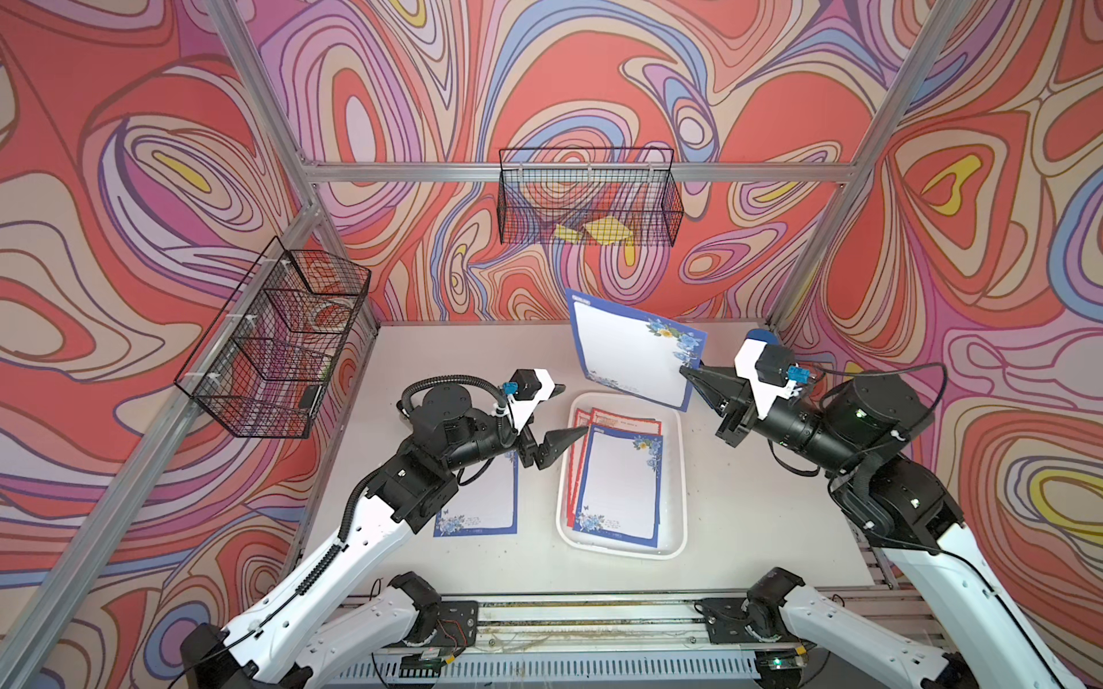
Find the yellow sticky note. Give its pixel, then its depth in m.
(606, 229), 0.926 m
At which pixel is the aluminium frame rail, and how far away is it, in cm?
(313, 171), 89.0 cm
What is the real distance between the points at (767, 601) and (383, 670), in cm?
63.9
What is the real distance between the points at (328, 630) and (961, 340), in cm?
103.0
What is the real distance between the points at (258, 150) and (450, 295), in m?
0.525
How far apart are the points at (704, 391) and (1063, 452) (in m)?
0.483
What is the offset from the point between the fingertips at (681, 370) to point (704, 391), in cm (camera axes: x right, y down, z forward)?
2.8, 2.7, -0.6
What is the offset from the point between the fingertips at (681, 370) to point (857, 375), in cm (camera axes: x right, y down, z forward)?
13.1, 0.3, -12.9
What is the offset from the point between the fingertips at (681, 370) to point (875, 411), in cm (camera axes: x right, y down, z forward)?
12.9, 3.5, -15.4
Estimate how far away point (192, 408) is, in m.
0.614
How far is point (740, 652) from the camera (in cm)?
72.3
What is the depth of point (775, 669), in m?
0.720
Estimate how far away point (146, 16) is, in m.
0.577
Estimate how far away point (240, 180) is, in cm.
75.3
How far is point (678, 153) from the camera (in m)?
0.915
